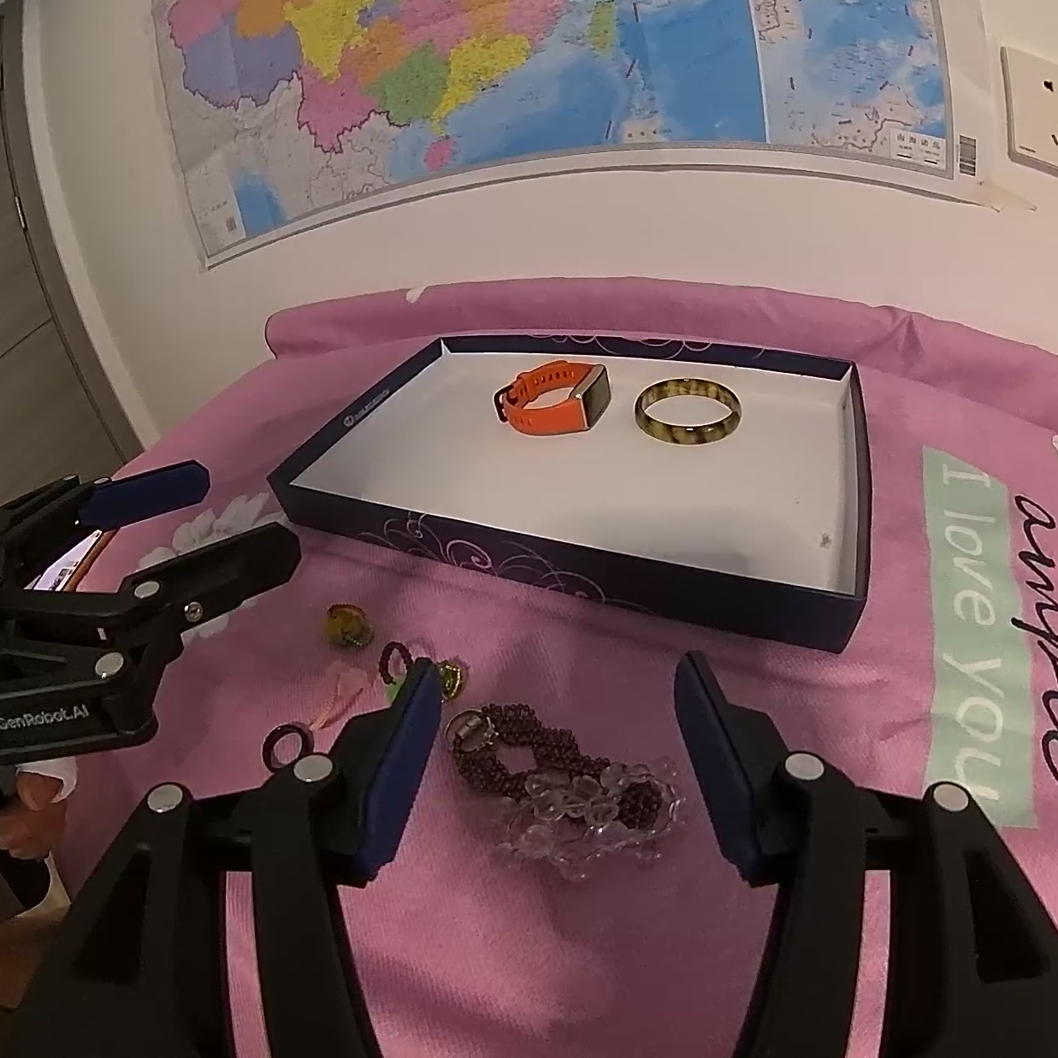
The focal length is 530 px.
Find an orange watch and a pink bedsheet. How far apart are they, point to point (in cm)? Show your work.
Orange watch: at (583, 407), depth ≈ 28.6 cm
Pink bedsheet: at (640, 971), depth ≈ 10.7 cm
Difference across the image ≈ 19.2 cm
Depth difference = 28.6 - 10.7 = 17.9 cm
Straight-line distance = sqrt(difference across the image^2 + depth difference^2) = sqrt(19.2^2 + 17.9^2) = 26.2 cm
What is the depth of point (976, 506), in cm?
19.7
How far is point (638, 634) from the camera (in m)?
0.194
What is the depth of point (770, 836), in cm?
6.3
